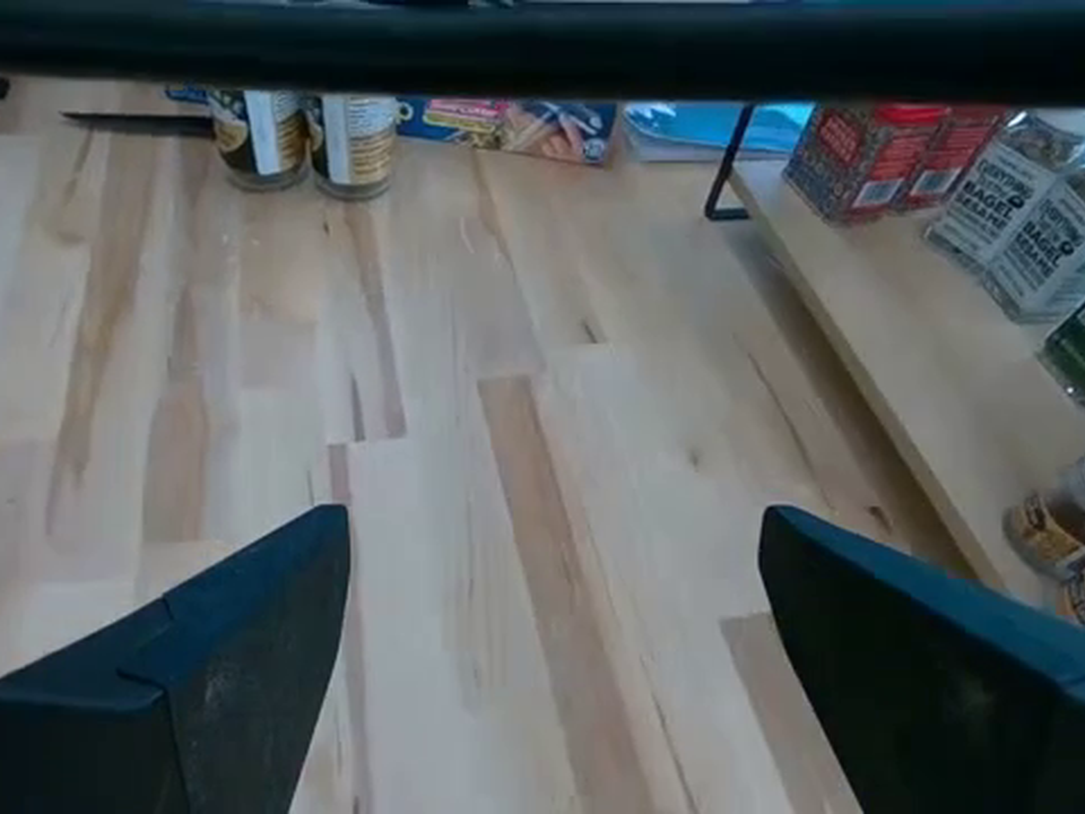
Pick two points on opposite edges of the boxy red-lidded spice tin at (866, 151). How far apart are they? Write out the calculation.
Actual size ≈ 7.1 cm
Edge pixels: (809, 120), (908, 175)
Size in pixels = √((908 − 809)² + (175 − 120)²) = 113 px
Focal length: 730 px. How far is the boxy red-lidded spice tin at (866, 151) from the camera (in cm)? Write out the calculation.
Depth = focal length × actual size / size in pixels = 730 × 7.1 / 113 = 45.9 cm
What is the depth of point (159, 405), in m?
0.391
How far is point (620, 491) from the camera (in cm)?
38.9
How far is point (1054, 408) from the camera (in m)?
0.397
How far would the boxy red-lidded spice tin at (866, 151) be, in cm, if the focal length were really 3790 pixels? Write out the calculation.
Depth = focal length × actual size / size in pixels = 3790 × 7.1 / 113 = 238.1 cm
